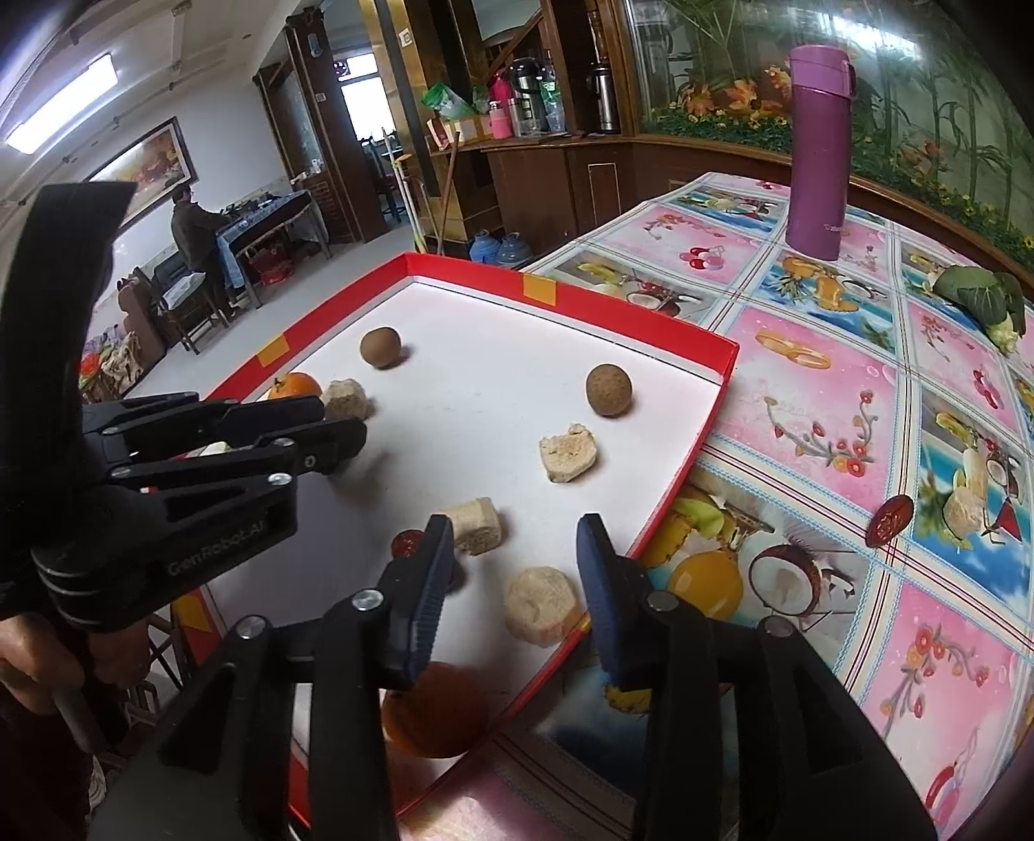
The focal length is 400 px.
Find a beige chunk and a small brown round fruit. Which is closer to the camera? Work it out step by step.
Beige chunk: at (543, 609), depth ≈ 11.8 cm
Small brown round fruit: at (608, 387), depth ≈ 17.4 cm
Comparison: 11.8 < 17.4
Closer to the camera: beige chunk
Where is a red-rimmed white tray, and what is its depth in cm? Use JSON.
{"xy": [504, 349], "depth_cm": 22.9}
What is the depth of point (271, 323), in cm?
245.0
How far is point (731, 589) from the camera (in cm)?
12.3
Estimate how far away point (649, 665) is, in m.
0.064
